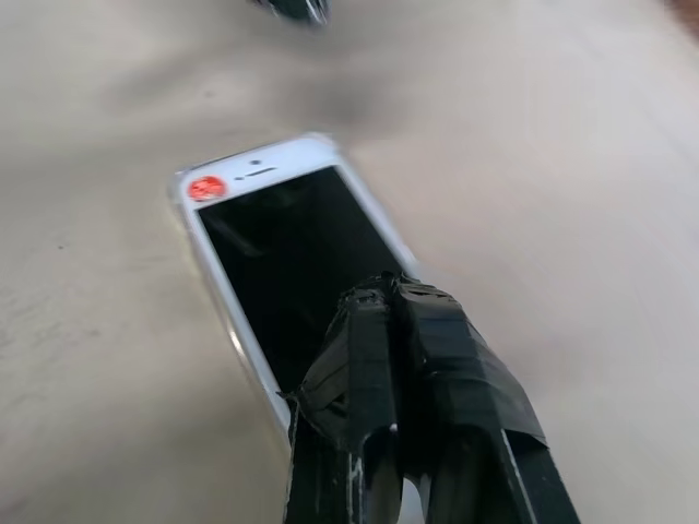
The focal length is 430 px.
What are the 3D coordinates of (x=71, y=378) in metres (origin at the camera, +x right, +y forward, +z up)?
(-0.071, 0.111, -0.030)

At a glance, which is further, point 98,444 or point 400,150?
point 400,150

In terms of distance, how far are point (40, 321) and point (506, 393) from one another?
0.391 feet

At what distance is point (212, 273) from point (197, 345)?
0.021m

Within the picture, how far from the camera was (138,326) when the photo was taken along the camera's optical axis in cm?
11.8

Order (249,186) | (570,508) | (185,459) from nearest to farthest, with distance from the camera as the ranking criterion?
(570,508), (185,459), (249,186)

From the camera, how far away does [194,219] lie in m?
0.132

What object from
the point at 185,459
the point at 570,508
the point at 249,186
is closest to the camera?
the point at 570,508

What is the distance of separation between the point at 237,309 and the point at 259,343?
12 mm

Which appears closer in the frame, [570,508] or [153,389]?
[570,508]

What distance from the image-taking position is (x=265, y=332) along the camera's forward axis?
119mm

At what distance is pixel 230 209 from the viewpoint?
136 mm

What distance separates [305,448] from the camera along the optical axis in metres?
0.057

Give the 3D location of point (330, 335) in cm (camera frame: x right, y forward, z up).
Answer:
(-0.2, 7.6, -1.3)

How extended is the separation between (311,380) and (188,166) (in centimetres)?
10.0

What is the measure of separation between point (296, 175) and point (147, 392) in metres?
0.080

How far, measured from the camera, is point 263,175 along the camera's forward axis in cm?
14.3

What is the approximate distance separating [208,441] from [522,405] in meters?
0.078

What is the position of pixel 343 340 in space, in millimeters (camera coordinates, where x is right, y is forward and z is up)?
(0, 68, -12)

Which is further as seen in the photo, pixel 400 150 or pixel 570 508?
pixel 400 150

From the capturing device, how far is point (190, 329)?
0.120 m

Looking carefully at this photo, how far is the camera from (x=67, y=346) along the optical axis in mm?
115

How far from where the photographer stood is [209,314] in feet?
0.402
